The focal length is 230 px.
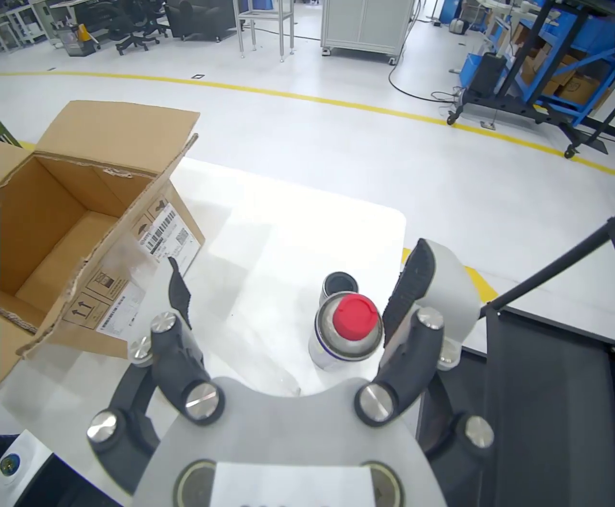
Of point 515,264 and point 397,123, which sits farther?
point 397,123

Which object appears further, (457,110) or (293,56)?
(293,56)

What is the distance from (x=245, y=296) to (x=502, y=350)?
0.631 meters

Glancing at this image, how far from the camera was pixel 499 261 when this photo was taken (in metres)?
1.144

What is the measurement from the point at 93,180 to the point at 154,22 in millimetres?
5037

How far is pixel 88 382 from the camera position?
32.1 cm

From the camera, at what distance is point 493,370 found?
49.6 cm

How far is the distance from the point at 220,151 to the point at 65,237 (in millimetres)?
1437

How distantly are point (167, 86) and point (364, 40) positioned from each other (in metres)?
2.312

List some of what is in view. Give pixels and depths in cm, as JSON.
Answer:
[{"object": "dark can", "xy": [339, 283], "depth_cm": 33.4}, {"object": "red-capped spray can", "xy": [353, 321], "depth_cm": 18.5}]

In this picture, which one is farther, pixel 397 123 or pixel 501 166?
pixel 397 123

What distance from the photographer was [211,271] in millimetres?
420

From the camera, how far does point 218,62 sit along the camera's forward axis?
9.164ft

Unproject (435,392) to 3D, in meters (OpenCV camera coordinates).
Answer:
(0.044, 0.047, 0.070)

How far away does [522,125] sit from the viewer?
189.1 cm

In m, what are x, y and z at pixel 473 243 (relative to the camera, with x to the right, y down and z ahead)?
(0.976, -0.011, 1.209)

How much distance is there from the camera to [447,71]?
8.338 ft

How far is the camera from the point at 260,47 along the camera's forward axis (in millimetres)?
3062
